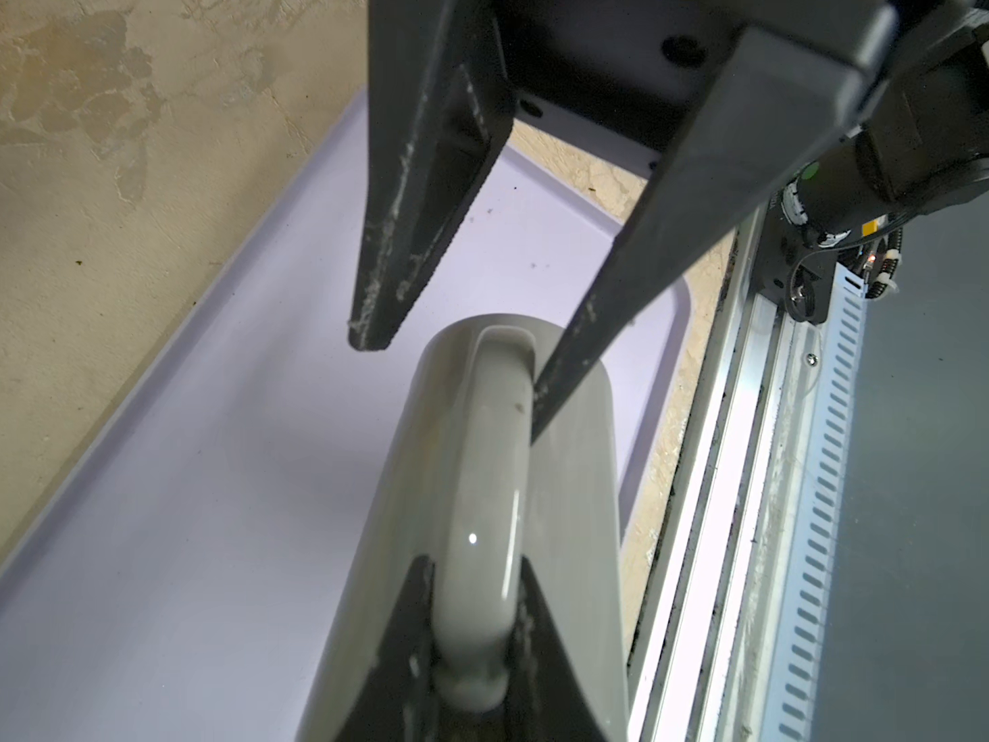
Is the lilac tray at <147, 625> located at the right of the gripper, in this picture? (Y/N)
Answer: N.
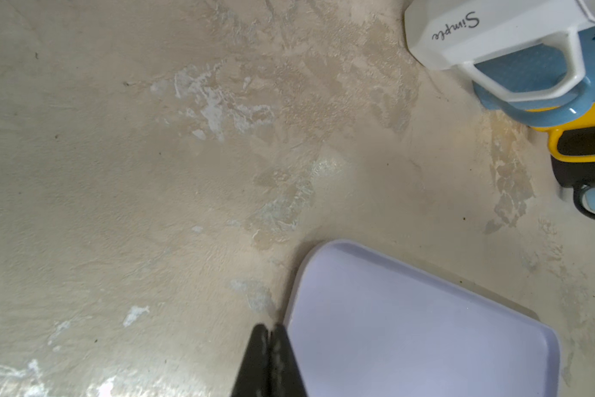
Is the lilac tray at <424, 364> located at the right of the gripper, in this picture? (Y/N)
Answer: Y.
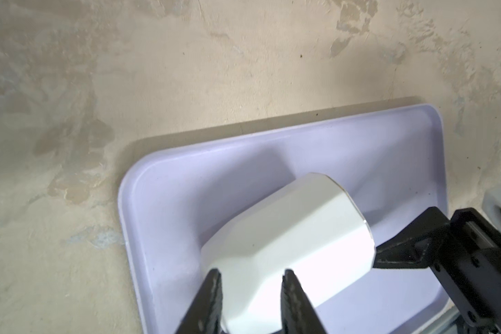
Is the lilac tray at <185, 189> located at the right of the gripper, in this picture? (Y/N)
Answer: N.
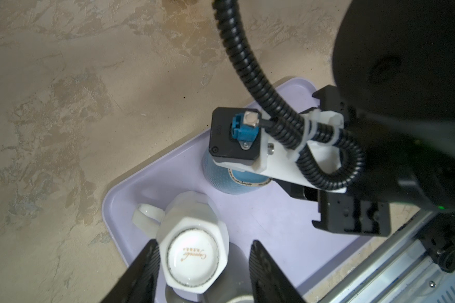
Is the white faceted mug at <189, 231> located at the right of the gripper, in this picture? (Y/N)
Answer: N.
